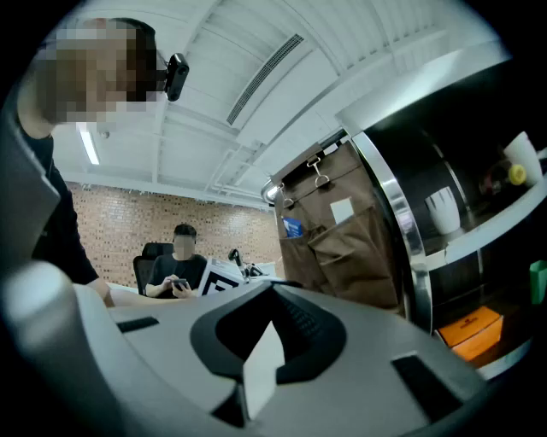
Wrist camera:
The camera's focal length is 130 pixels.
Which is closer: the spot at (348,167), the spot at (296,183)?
The spot at (348,167)
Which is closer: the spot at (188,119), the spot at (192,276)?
The spot at (192,276)
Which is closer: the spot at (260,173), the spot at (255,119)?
The spot at (255,119)
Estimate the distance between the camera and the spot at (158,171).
6.9 feet
